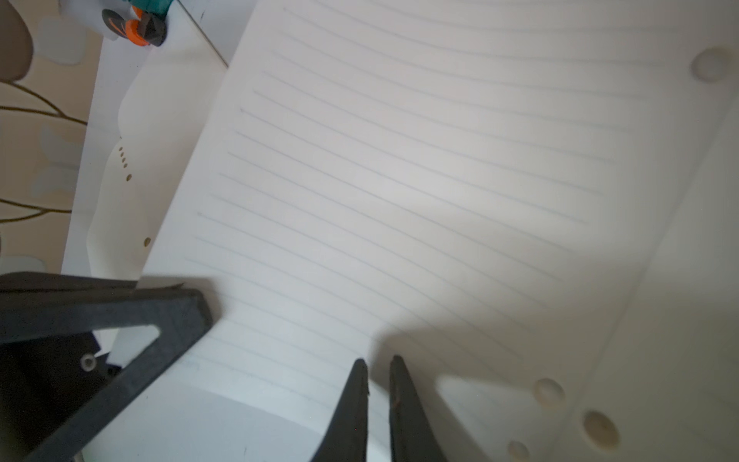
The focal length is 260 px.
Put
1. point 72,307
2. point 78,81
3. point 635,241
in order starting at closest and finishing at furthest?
point 635,241
point 72,307
point 78,81

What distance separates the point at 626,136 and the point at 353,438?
0.336 feet

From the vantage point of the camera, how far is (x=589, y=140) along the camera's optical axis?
7.4 cm

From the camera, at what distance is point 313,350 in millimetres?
106

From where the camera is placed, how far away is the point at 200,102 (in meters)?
0.191

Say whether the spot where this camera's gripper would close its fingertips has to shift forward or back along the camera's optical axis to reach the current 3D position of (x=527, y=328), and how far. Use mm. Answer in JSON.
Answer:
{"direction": "back", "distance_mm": 19}

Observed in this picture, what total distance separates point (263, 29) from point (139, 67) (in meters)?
0.259

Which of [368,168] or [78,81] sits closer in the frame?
[368,168]

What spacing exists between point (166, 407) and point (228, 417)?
75 millimetres

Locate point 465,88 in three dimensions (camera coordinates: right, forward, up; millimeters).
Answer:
(33, 90, 46)

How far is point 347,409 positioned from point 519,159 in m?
0.086

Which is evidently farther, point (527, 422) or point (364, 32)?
point (364, 32)

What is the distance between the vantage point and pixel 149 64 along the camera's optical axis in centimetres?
25.4

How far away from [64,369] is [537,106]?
189 millimetres

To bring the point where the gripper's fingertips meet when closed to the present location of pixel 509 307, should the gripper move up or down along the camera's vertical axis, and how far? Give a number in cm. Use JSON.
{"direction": "up", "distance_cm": 2.8}

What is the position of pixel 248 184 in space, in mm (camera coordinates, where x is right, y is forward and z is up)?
(-53, 112, 18)

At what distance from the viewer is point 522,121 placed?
82mm

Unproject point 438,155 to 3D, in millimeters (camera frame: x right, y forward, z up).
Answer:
(24, 93, 24)

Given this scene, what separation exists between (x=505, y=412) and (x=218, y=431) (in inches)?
6.02

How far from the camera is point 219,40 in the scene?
0.611 ft

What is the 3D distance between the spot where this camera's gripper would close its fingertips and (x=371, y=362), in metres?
0.005

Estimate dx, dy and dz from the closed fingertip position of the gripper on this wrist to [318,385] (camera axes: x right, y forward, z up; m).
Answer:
(-0.022, 0.011, -0.009)

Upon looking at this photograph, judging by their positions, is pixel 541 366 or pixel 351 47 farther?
pixel 351 47

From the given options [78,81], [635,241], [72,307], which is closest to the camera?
[635,241]

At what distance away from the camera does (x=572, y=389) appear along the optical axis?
7.1 cm

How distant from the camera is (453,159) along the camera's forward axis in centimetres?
9.1

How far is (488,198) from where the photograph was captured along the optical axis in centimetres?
8.5
